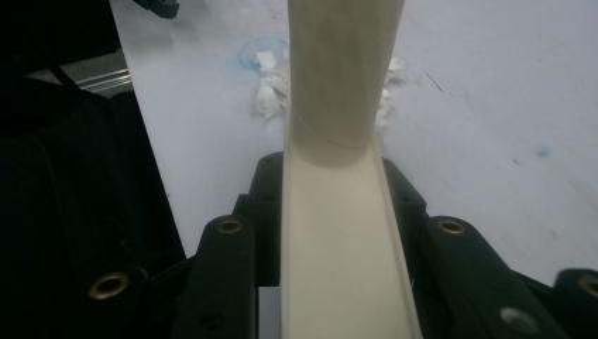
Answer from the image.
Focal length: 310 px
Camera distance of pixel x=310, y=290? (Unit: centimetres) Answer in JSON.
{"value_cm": 6.8}
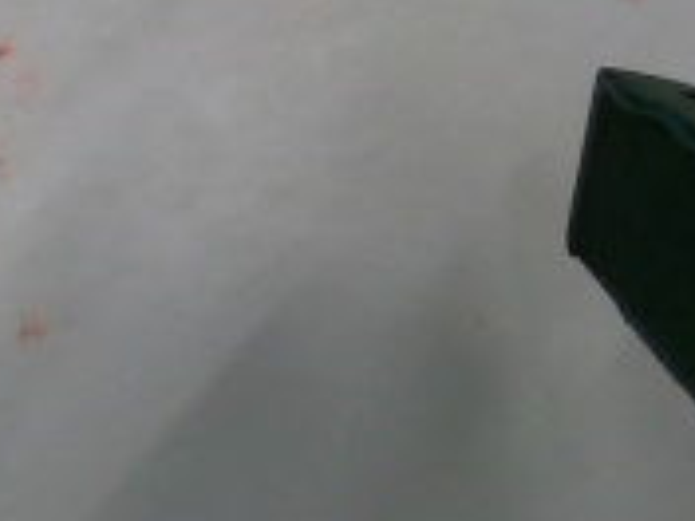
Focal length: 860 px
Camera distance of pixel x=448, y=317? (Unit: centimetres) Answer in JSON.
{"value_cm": 12.6}
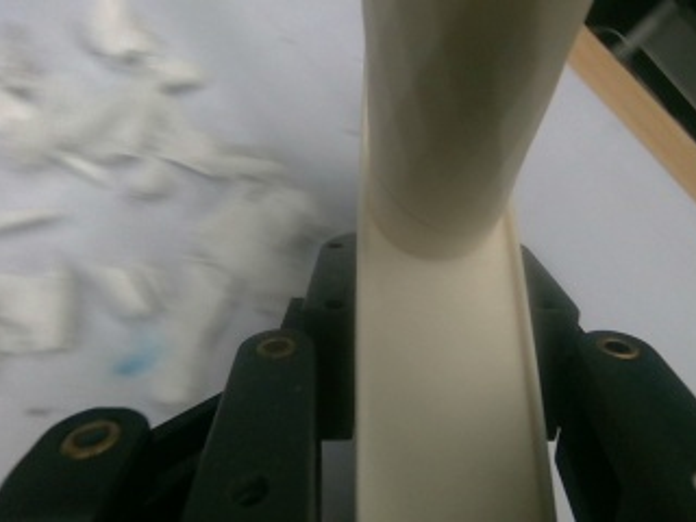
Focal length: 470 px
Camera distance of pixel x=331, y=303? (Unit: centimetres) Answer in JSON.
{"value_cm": 8.6}
